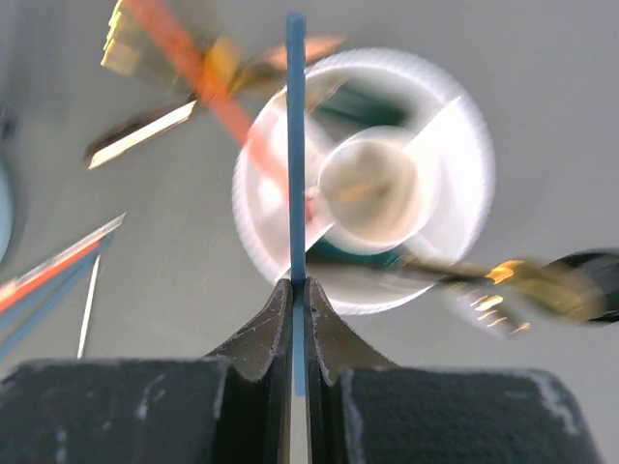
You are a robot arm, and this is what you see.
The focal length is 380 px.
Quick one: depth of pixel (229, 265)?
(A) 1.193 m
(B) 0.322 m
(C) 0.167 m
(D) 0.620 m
B
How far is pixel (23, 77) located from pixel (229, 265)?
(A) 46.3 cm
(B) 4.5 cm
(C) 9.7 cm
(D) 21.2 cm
D
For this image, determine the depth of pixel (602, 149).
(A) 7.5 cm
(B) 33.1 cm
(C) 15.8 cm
B
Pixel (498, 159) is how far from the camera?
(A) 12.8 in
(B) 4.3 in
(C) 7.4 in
A
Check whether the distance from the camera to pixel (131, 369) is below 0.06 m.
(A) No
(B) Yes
B
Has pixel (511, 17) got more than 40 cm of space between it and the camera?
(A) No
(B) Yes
A
